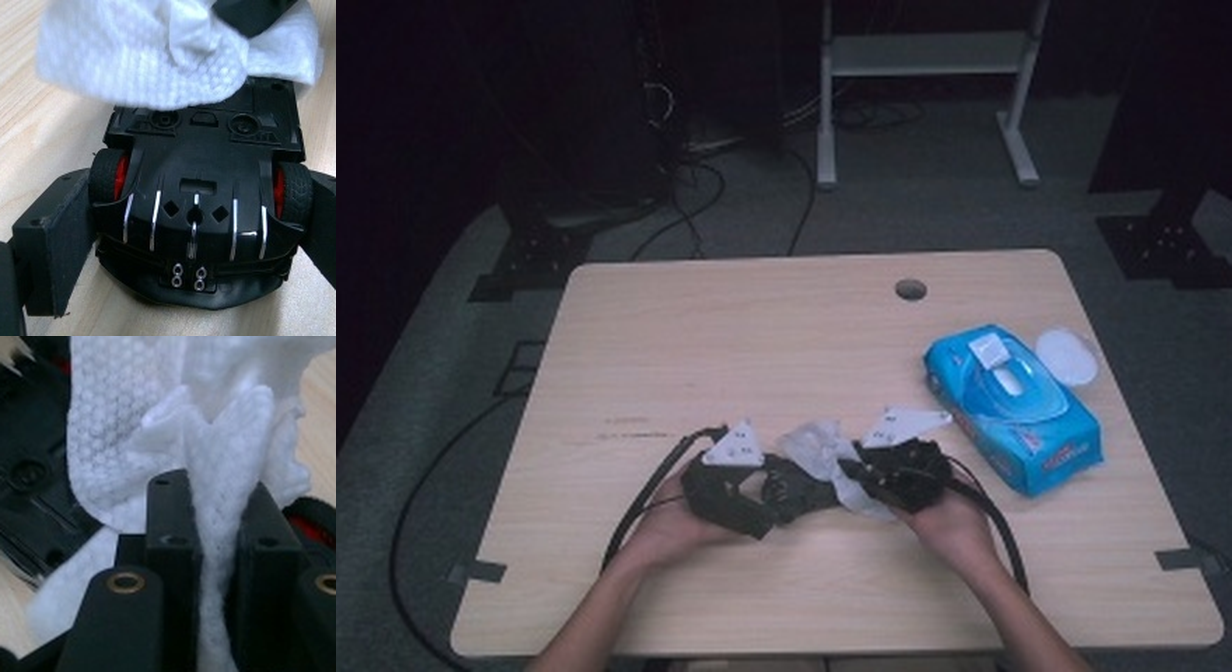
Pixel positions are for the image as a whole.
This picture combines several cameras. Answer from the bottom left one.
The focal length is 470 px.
closer one (the crumpled white wet wipe at (188, 378), the point at (0, 416)): the crumpled white wet wipe at (188, 378)
camera range to the point at (59, 515): 0.110 meters
measured depth of the point at (145, 477): 0.103 meters
3D distance between the point at (0, 416) and the crumpled white wet wipe at (188, 378): 0.067 meters
depth reading for the point at (128, 494): 0.103 meters
the point at (231, 352) → the point at (59, 515) length: 0.054 meters
the point at (257, 619) depth value: 0.075 meters
the point at (231, 352) z-depth: 0.090 meters
